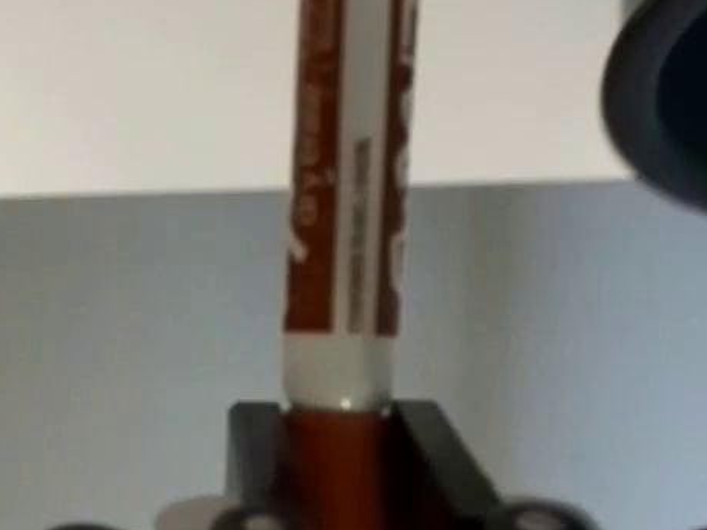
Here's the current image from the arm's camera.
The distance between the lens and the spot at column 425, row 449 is 0.154 m.
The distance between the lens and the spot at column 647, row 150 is 0.244 m.
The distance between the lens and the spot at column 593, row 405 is 0.985 m.
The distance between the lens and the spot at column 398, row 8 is 0.165 m.
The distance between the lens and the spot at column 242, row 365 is 1.035 m.
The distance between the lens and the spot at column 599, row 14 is 0.343 m.
